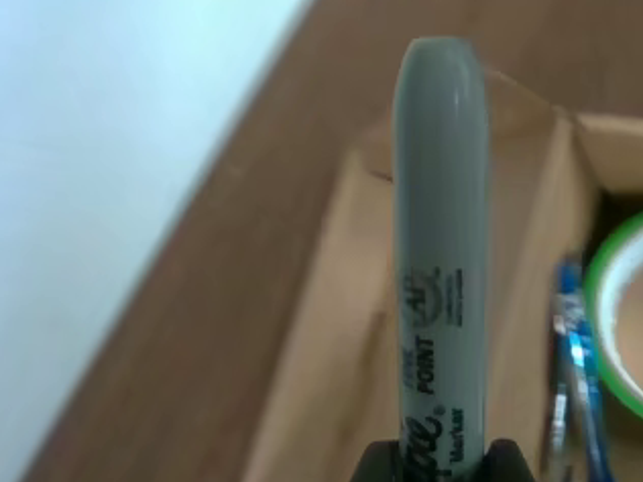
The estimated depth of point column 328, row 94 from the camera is 40 centimeters.
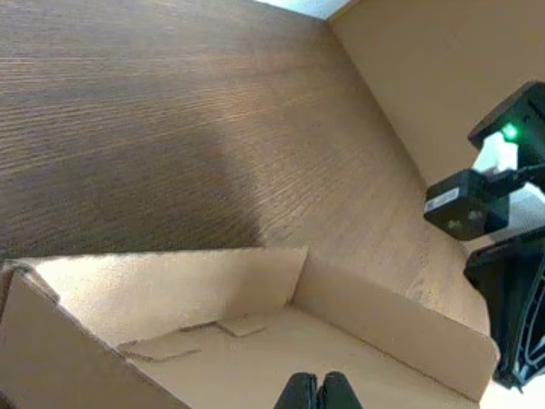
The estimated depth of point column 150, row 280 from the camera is 21 centimeters.
